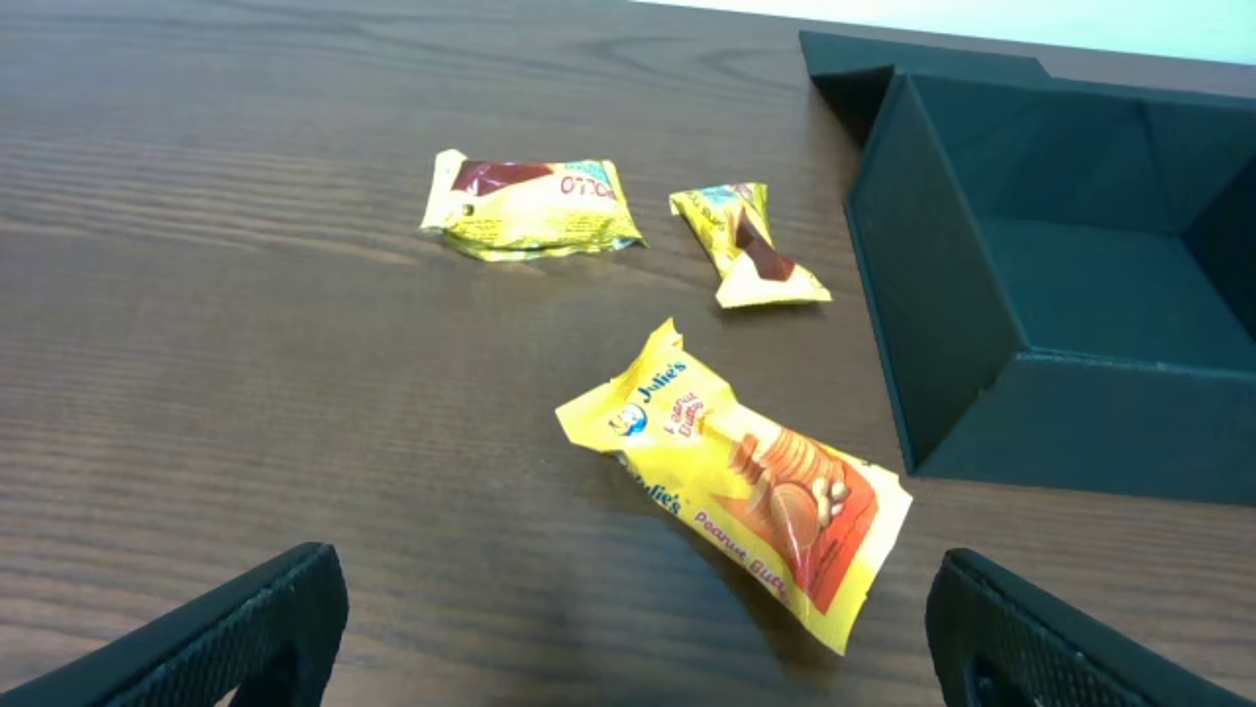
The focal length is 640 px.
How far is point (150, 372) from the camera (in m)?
0.259
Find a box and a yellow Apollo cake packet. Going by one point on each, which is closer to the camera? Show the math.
Box: at (1052, 199), depth: about 35.5 cm
Yellow Apollo cake packet: at (513, 209), depth: about 29.9 cm
Depths: 29.9 < 35.5
Closer: yellow Apollo cake packet
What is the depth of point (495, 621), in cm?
20.6
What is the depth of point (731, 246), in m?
0.300
